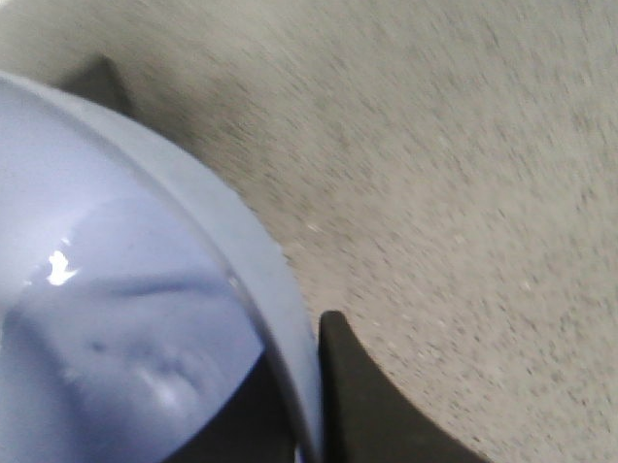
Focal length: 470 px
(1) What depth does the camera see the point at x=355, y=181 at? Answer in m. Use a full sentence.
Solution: From where the picture was taken, the point at x=355, y=181 is about 0.291 metres away.
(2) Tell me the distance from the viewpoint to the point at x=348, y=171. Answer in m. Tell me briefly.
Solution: The point at x=348, y=171 sits 0.293 metres from the camera.
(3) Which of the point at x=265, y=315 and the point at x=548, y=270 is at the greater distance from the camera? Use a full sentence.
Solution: Checking the point at x=265, y=315 against the point at x=548, y=270, the farther from the camera turns out to be the point at x=548, y=270.
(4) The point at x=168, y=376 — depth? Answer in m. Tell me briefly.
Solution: The depth of the point at x=168, y=376 is 0.162 metres.
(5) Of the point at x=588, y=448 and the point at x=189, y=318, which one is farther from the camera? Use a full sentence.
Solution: Depth comparison of the point at x=189, y=318 and the point at x=588, y=448: the farther is the point at x=588, y=448.
